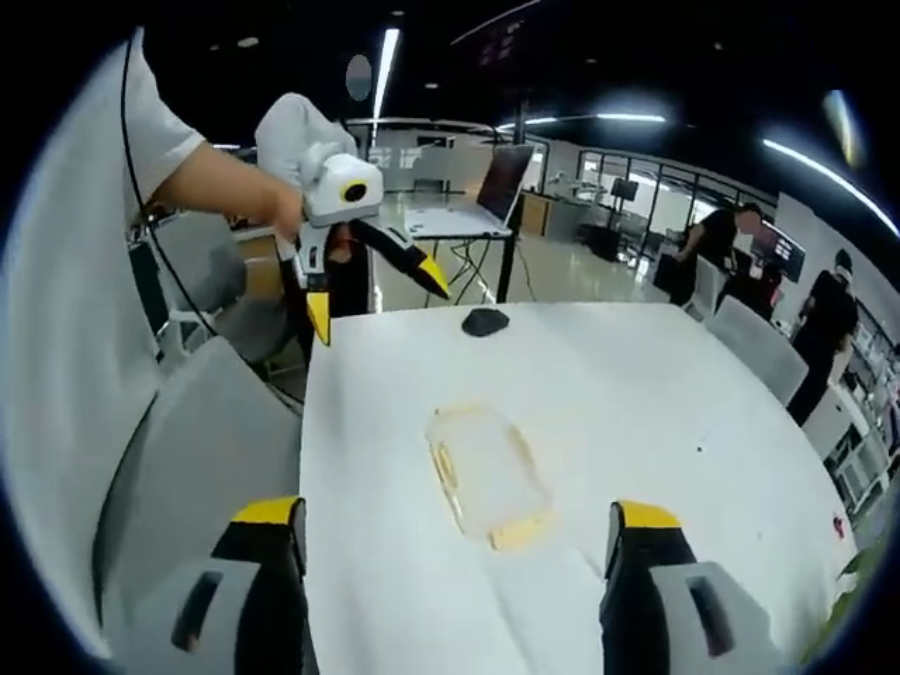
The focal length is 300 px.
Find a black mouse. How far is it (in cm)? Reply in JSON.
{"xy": [485, 322], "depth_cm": 57.9}
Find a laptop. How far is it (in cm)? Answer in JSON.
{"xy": [505, 183], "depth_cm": 69.3}
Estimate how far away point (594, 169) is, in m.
4.195
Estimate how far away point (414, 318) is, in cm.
59.7
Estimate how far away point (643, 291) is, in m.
3.225
